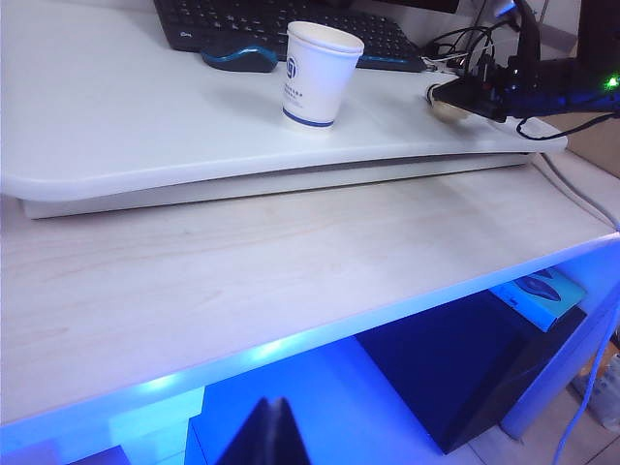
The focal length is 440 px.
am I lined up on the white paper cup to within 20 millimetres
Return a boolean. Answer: False
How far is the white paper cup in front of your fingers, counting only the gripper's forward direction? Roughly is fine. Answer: 354 millimetres
